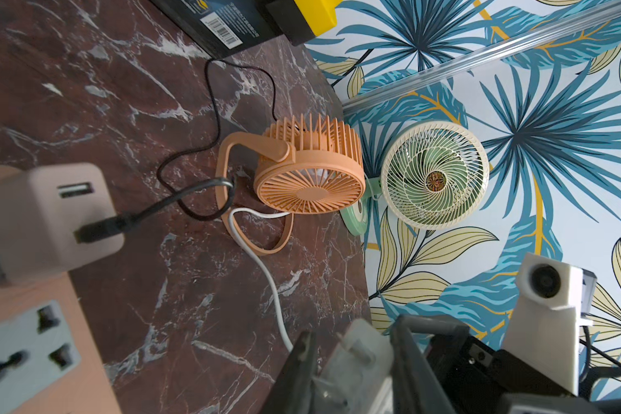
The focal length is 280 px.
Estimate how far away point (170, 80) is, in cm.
27.2
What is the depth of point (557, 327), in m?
0.187
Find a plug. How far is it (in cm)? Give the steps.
Position in the image: (26, 214)
Edges: (26, 172), (58, 272)
Size in the image = sqrt((58 - 26)**2 + (272 - 172)**2) = 105 px
True size ~ 3.8 cm
Distance = focal length * true size / size in the image = 280 * 3.8 / 105 = 10.1 cm
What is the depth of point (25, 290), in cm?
12.8
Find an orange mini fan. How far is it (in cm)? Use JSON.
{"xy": [310, 171], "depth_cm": 29.7}
